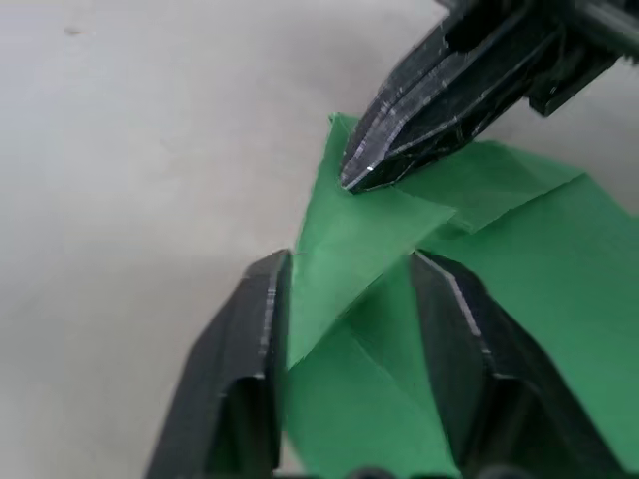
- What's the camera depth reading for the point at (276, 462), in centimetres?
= 7.2
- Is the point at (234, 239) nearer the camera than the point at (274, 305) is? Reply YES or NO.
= NO
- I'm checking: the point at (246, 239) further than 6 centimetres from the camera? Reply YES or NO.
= YES
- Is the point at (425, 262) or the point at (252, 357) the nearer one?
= point at (252, 357)
